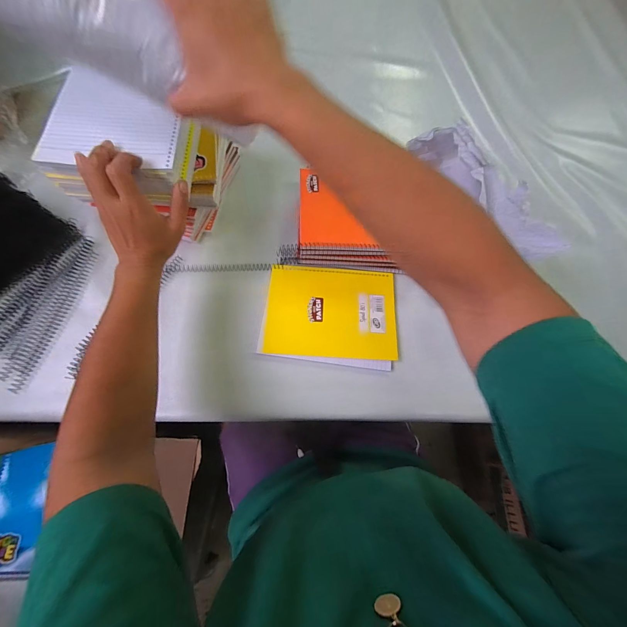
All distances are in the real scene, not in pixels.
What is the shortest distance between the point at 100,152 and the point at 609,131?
0.985m

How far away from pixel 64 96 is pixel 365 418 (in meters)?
0.557

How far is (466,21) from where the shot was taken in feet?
2.419

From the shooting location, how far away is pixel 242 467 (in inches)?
20.56

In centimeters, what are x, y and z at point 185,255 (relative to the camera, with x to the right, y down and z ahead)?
(-20.8, -9.4, 47.4)

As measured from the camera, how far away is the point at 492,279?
0.659 feet

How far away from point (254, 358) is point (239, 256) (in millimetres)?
173

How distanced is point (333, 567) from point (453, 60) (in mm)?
972

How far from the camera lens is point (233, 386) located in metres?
0.403

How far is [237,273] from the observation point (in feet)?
1.520

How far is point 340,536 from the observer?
0.822ft

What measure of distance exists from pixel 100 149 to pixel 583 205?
2.500 ft

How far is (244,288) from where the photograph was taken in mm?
451

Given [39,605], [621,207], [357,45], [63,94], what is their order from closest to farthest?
[39,605] → [63,94] → [621,207] → [357,45]

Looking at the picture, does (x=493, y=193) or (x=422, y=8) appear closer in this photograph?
(x=493, y=193)

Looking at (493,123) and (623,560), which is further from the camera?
(493,123)

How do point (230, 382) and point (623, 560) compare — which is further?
point (230, 382)

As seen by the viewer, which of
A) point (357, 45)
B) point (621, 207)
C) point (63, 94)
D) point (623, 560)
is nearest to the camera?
point (623, 560)

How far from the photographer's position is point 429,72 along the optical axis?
67.9 cm

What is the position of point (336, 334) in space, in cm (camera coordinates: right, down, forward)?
(3.5, 3.2, 43.9)

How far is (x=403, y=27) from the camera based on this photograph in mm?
745

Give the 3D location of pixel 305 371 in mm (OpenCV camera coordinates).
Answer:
(-11, 86, 428)

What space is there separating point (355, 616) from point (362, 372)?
0.268 meters
